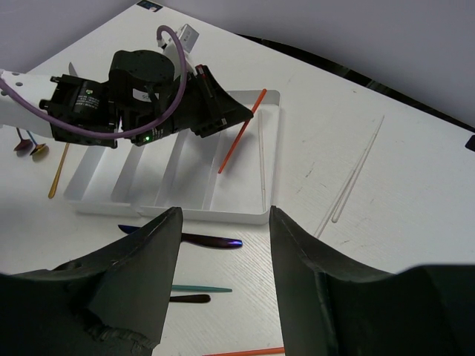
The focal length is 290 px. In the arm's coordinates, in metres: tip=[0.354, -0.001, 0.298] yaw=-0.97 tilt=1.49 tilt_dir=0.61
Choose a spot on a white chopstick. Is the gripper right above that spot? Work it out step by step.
White chopstick: pixel (261, 159)
Where the gripper would land: (264, 315)
Error right in the picture ≈ 0.007 m
Error up in the picture ≈ 0.251 m
Picture right, in the arm's axes = (cos(yaw), sin(yaw)) = (cos(-0.97), sin(-0.97)) = (0.565, -0.825)
Picture up, in the arm's axes = (-sin(yaw), cos(yaw)) = (0.825, 0.565)
Move = error right × picture right + error up × picture up = 0.007 × (0.565, -0.825) + 0.251 × (0.825, 0.565) = (0.211, 0.136) m
Target = tip + move = (0.354, -0.001) + (0.211, 0.136) = (0.565, 0.135) m
Length of the move = √(0.211² + 0.136²) = 0.251 m
Lined up (within 0.02 m)? 0.251 ≥ 0.02, so no
